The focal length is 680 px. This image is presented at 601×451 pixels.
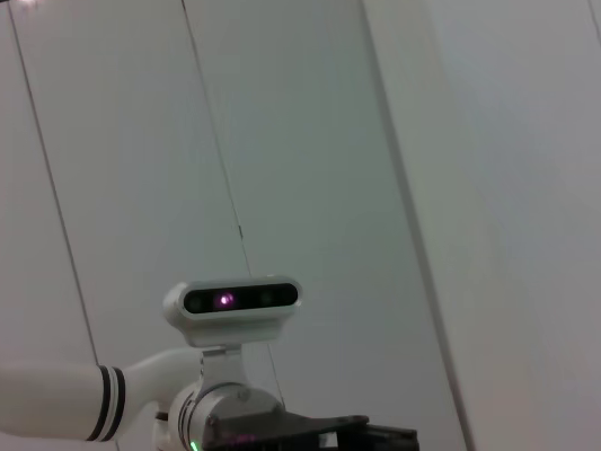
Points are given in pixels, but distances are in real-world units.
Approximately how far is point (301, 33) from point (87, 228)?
62.2cm

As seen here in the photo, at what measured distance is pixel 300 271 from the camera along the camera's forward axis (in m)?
1.46

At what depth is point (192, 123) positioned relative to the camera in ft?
4.86

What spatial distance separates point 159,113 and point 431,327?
0.74 meters

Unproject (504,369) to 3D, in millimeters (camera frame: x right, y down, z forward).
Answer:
(334, 235, 1116)

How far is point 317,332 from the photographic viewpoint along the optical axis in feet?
4.75

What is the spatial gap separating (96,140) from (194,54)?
0.918ft

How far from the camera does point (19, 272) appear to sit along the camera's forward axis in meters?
1.46

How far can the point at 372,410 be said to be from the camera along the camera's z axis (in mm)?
1435

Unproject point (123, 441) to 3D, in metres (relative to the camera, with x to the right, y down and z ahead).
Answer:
(-0.366, 0.448, 1.441)

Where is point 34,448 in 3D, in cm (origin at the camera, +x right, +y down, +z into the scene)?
(-54.6, 45.8, 143.8)

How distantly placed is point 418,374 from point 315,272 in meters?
0.30

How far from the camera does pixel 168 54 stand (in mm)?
1491

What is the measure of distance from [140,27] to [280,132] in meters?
0.38

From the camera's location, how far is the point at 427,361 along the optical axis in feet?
4.69

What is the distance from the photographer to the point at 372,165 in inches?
57.64

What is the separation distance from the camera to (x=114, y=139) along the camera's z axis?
1.48 m

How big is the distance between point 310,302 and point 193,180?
14.27 inches
